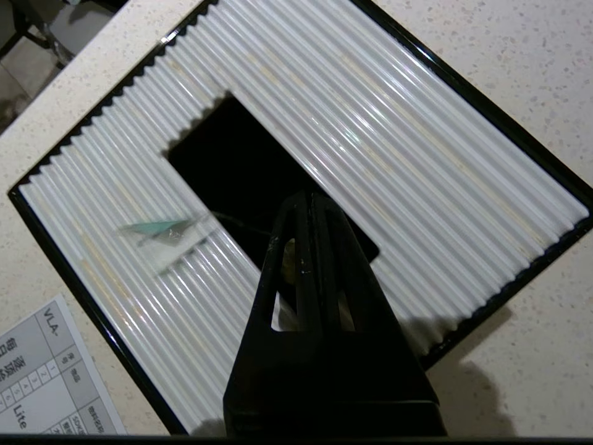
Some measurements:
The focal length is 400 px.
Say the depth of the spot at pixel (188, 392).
11.5 cm
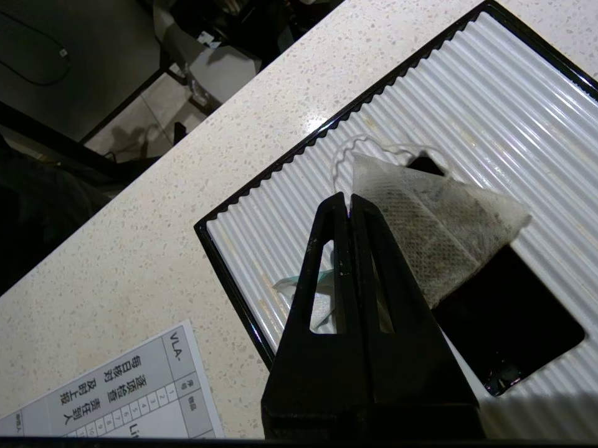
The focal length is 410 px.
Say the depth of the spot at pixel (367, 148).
13.8 cm
